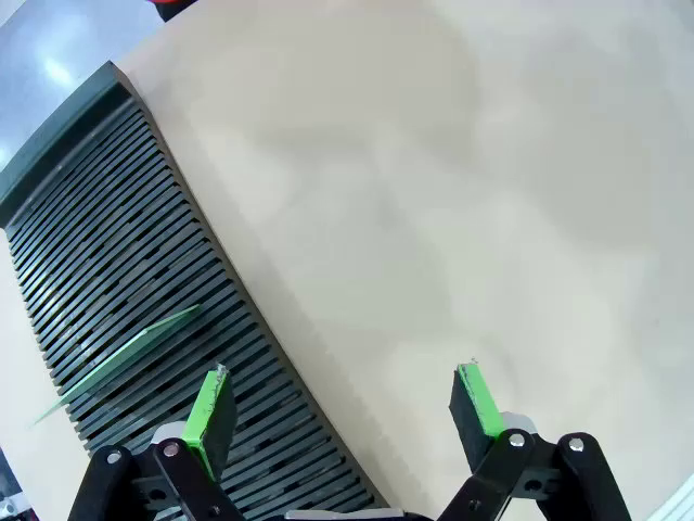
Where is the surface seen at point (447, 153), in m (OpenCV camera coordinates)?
(0.068, -0.076, 0.254)

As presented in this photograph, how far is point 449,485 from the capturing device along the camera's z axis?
0.224 metres

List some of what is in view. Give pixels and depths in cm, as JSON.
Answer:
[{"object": "dark slotted rack", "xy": [131, 250], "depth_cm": 24.5}, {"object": "PCB", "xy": [131, 356], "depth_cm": 23.4}]

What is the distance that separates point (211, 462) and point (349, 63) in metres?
0.274

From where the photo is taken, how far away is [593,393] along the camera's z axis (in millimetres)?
222

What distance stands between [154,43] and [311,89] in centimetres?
17.4

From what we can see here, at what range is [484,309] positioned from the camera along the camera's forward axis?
23.8 cm

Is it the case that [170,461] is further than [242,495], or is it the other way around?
[242,495]

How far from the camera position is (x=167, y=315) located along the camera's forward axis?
236 millimetres

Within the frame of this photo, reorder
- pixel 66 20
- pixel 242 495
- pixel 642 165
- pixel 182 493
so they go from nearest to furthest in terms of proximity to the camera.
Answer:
pixel 182 493, pixel 242 495, pixel 642 165, pixel 66 20

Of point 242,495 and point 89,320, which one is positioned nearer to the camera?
point 242,495

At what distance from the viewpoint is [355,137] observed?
262 millimetres

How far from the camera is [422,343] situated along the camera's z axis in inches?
9.40

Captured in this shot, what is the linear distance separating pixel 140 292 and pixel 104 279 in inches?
1.42

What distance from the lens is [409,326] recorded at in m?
0.241

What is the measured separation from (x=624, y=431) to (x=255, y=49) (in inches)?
16.04

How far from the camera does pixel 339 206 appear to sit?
0.839ft

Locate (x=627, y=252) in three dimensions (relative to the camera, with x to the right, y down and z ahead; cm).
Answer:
(20.1, -1.0, 23.2)
